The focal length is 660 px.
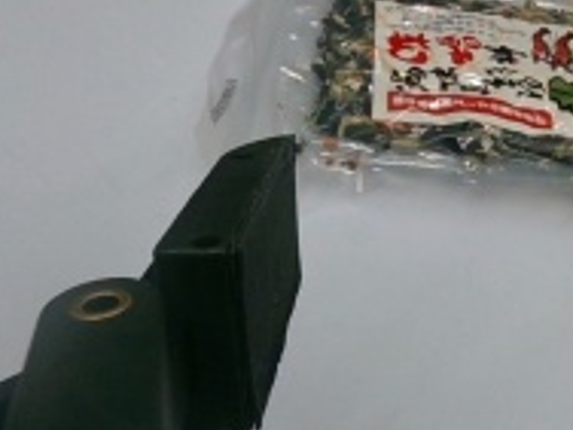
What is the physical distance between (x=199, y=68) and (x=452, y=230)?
0.15 meters

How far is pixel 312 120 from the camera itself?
293 mm

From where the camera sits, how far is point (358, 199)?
0.28 meters

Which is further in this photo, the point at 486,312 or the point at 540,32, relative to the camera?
the point at 540,32

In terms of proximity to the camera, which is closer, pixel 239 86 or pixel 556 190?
pixel 556 190

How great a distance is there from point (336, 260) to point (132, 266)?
0.245 ft

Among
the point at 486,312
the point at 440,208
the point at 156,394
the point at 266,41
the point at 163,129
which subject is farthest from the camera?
the point at 266,41

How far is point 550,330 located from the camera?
237mm

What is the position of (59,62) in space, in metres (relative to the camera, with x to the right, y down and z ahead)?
(-0.103, -0.071, 0.333)

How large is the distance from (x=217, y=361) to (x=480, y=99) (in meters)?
0.25

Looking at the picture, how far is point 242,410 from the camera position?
0.09 metres

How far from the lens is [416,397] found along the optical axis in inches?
8.63

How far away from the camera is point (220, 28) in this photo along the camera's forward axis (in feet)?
1.17

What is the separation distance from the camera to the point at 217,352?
83 millimetres

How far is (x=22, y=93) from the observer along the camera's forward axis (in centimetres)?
31.8

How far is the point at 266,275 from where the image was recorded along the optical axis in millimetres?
91

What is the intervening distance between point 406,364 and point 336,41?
0.567 ft

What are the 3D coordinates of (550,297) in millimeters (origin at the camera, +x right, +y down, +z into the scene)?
(104, 33, 247)

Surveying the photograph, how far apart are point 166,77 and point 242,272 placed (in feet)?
0.86

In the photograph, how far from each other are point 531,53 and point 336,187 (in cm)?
13.6

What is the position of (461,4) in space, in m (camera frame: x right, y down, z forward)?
(0.099, -0.118, 0.361)

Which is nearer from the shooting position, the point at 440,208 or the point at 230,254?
the point at 230,254

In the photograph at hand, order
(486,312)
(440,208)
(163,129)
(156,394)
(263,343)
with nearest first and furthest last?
1. (156,394)
2. (263,343)
3. (486,312)
4. (440,208)
5. (163,129)
